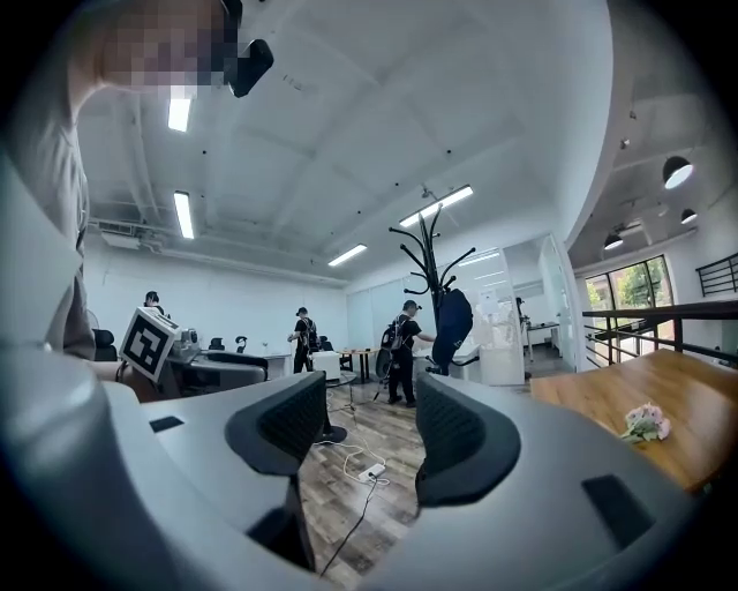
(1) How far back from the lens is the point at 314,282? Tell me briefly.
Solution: Around 5.10 m.
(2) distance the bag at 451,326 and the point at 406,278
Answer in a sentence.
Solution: I'd say 3.60 m.
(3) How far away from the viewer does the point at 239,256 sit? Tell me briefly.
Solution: About 3.58 m.
